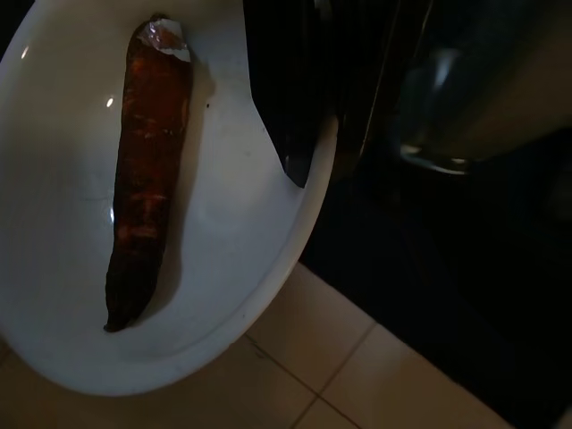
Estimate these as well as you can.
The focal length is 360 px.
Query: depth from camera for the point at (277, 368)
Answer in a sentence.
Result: The depth is 27.9 inches.
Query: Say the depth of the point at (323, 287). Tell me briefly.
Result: Roughly 26.9 inches from the viewpoint.
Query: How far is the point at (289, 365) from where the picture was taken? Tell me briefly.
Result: Close to 27.7 inches.
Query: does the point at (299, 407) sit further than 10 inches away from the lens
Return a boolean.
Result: true
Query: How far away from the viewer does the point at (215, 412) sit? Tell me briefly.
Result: Maybe 29.4 inches.
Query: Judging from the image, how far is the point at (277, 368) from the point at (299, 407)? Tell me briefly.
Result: 3.5 inches
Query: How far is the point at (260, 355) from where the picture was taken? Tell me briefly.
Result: About 28.2 inches.
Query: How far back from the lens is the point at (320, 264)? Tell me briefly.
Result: About 26.8 inches from the camera.
